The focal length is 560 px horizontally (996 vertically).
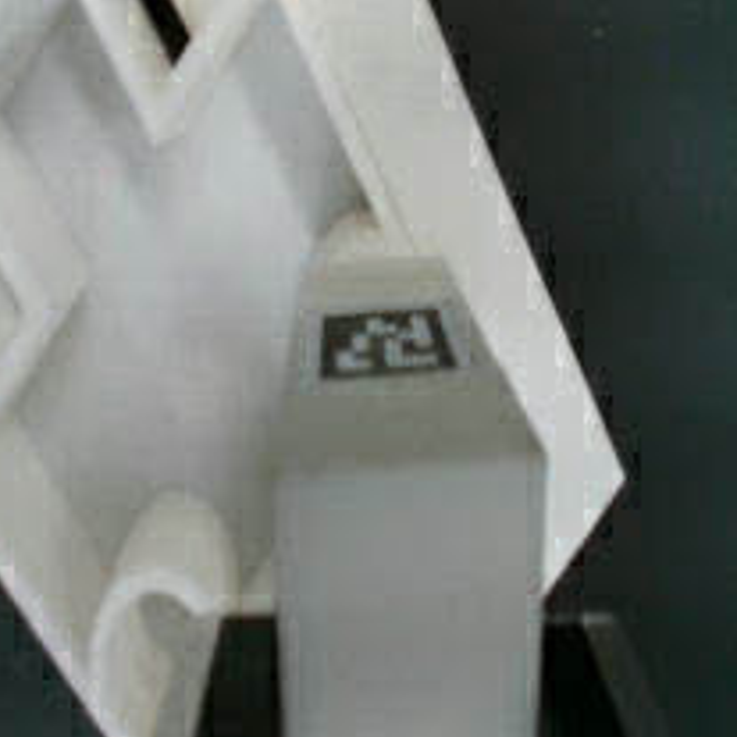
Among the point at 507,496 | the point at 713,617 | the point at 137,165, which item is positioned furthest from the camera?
the point at 713,617

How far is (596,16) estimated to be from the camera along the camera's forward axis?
0.146 m

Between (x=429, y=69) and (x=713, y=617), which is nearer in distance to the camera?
(x=429, y=69)

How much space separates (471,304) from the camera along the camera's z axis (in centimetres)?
12.4

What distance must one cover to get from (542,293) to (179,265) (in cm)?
8.8

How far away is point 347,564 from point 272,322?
8.8cm

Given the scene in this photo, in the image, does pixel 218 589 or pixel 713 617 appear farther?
pixel 713 617

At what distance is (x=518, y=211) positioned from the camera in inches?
5.98

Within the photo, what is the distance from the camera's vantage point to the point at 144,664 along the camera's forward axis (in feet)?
0.479

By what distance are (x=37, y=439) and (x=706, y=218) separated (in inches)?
7.17

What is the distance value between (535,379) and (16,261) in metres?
0.111

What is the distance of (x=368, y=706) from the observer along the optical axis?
2.57 inches

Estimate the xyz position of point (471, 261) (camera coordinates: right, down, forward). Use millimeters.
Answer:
(22, -13, 122)

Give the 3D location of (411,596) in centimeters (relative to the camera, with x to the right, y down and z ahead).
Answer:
(0.5, 1.4, 6.3)

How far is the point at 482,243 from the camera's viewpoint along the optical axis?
0.122 meters

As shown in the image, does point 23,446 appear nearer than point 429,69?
No

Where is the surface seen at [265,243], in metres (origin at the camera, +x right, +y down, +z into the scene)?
(-0.026, -0.018, 0.142)

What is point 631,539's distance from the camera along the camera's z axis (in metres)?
0.170

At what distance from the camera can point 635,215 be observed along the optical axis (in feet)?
0.508

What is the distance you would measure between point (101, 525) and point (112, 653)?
0.024 metres

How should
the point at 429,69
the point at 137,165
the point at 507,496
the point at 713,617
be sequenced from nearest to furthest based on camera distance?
1. the point at 507,496
2. the point at 429,69
3. the point at 137,165
4. the point at 713,617

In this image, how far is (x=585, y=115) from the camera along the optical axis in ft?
0.491

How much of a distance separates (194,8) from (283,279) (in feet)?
0.136
